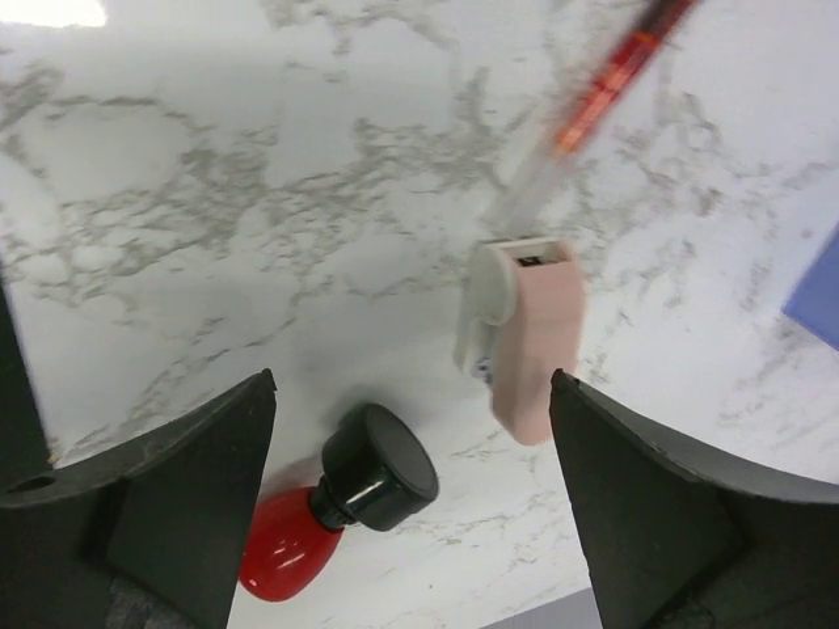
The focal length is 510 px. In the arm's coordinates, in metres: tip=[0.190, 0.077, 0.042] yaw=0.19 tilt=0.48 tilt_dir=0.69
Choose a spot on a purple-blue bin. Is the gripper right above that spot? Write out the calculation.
Purple-blue bin: at (814, 302)
Spot straight below the gripper: (371, 326)
Offset right in the picture ≈ 0.234 m
Offset up in the picture ≈ -0.045 m, ignoring height (the point only appears above the landing spot because of the viewpoint)
Picture right, in the arm's axes = (cos(yaw), sin(yaw)) = (cos(0.19), sin(0.19)) = (0.982, 0.189)
Picture up, in the arm's axes = (-sin(yaw), cos(yaw)) = (-0.189, 0.982)
Move = offset right × picture right + offset up × picture up = 0.234 × (0.982, 0.189) + (-0.045) × (-0.189, 0.982) = (0.238, 0.000) m
New position = tip + move = (0.190, 0.077) + (0.238, 0.000) = (0.428, 0.077) m
Distance to move = √(0.238² + 0.000²) = 0.238 m
Lined up (within 0.02 m)? 0.238 ≥ 0.02, so no
